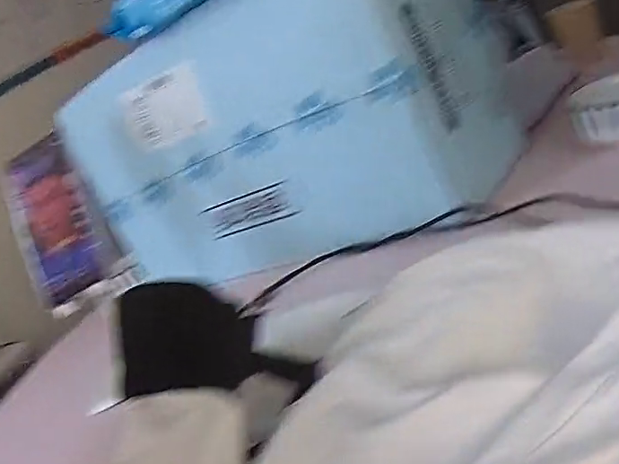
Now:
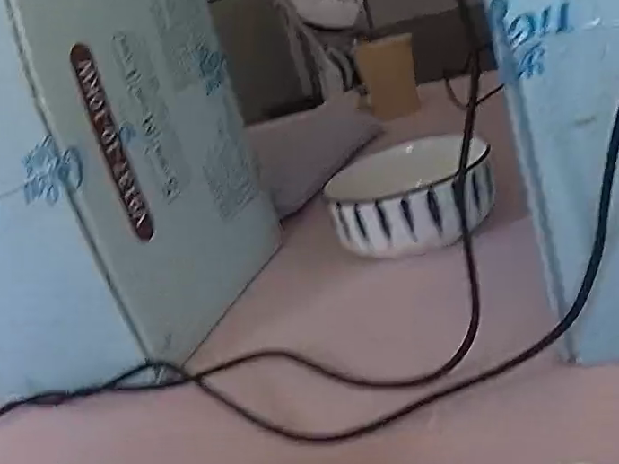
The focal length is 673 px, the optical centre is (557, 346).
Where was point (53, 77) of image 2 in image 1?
[393, 22]
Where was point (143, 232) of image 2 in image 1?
[451, 126]
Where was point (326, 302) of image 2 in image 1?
[576, 172]
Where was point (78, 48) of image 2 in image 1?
[404, 5]
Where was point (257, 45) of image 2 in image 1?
hidden
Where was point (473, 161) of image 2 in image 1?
out of view
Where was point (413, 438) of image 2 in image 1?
out of view
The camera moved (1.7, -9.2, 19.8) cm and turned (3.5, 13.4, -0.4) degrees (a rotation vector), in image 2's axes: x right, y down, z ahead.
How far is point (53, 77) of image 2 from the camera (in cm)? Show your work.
Same point in image 1: (393, 22)
Lens distortion: too large to triangulate
Estimated depth ≈ 24.0 cm
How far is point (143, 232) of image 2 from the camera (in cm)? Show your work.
Same point in image 1: (451, 126)
Lens distortion: too large to triangulate
Estimated depth ≈ 31.5 cm
